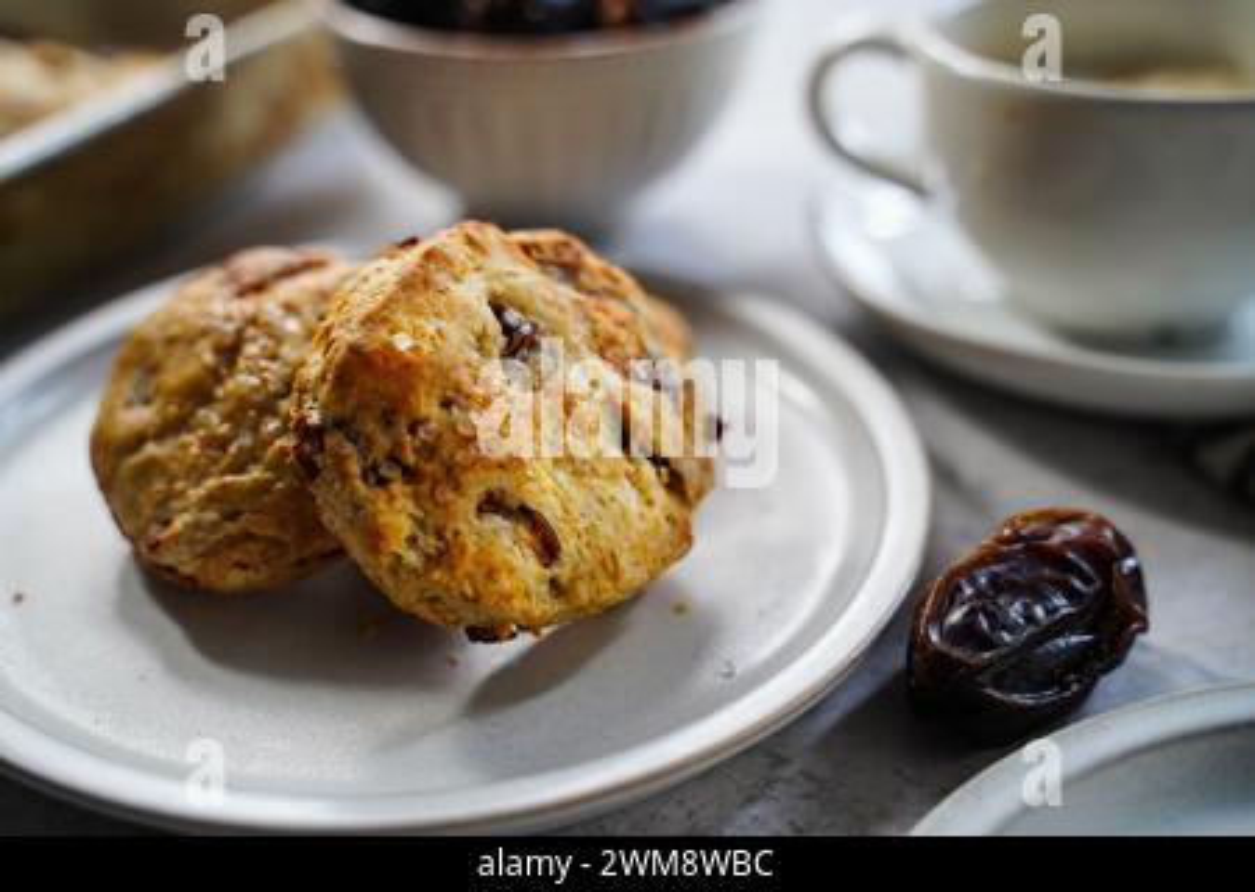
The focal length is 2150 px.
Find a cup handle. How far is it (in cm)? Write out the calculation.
Pixel: (829, 121)
Endpoints: (843, 40), (877, 177)
Size in pixels = √((877 - 843)² + (177 - 40)²) = 141 px
True size ≈ 3.3 cm
Distance from the camera = focal length × true size / size in pixels = 2150 × 3.3 / 141 = 50.3 cm
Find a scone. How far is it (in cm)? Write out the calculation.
Pixel: (439, 447)
Endpoints: (372, 263), (623, 597)
Size in pixels = √((623 - 372)² + (597 - 263)²) = 418 px
True size ≈ 7.3 cm
Distance from the camera = focal length × true size / size in pixels = 2150 × 7.3 / 418 = 37.5 cm
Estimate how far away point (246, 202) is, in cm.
61.4
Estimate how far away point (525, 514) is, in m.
0.373
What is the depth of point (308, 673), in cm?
38.7
